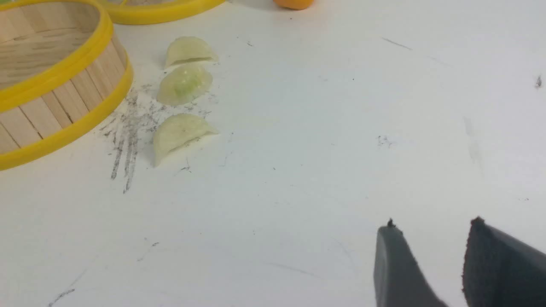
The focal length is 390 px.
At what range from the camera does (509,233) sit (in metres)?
0.245

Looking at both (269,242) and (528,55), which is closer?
(269,242)

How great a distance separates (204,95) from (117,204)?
146mm

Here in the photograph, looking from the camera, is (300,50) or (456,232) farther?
(300,50)

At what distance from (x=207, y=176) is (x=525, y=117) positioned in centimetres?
26.2

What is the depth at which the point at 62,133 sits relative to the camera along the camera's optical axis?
35.0 centimetres

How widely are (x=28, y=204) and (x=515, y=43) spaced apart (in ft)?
1.543

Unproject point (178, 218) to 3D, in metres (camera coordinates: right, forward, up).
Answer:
(-0.069, 0.284, -0.043)

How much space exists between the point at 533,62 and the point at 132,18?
467 millimetres

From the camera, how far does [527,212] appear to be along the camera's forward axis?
25.3cm

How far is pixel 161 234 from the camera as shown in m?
0.275

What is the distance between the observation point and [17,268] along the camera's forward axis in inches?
10.39

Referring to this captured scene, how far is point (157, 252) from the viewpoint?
26.5 centimetres

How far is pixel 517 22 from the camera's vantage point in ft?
1.372

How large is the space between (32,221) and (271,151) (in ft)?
0.623

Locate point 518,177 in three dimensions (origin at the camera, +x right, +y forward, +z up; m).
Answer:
(0.173, 0.274, -0.012)

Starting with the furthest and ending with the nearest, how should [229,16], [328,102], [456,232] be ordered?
[229,16] > [328,102] > [456,232]

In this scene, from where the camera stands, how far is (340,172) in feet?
0.978

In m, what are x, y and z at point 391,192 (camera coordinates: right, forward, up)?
(0.085, 0.279, -0.024)

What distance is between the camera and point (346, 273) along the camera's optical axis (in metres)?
0.239

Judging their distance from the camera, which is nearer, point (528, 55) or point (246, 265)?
point (246, 265)

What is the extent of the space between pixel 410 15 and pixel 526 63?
14.3cm

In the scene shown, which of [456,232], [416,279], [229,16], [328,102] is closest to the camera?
[416,279]
